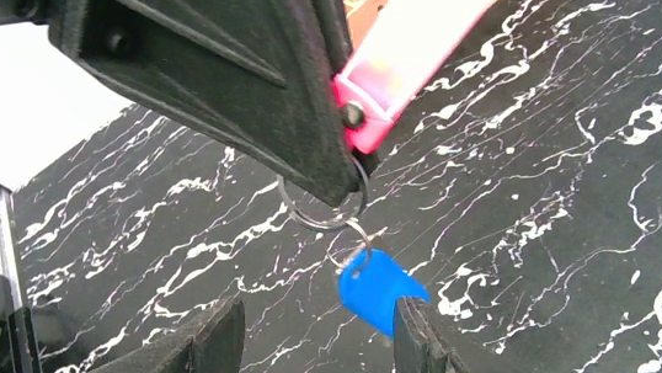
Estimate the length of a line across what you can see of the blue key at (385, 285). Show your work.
Real span ≈ 2.1 cm
Edges: (359, 316), (400, 269)
Apparent span = √((400 - 359)² + (316 - 269)²) = 62 px
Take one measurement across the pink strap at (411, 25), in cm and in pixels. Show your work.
Real span ≈ 1.9 cm
Edges: (386, 5), (449, 55)
Apparent span = √((449 - 386)² + (55 - 5)²) = 80 px
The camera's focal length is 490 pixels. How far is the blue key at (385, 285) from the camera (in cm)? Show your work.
Depth = focal length × real span / apparent span = 490 × 2.1 / 62 = 16.6 cm
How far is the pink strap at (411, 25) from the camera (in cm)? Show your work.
Depth = focal length × real span / apparent span = 490 × 1.9 / 80 = 11.6 cm
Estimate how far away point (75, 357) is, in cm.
44.9
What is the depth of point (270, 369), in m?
0.36
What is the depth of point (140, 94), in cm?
12.7
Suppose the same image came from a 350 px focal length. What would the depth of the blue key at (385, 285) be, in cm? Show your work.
Depth = focal length × real span / apparent span = 350 × 2.1 / 62 = 11.9 cm
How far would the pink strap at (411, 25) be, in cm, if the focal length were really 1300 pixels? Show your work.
Depth = focal length × real span / apparent span = 1300 × 1.9 / 80 = 30.9 cm
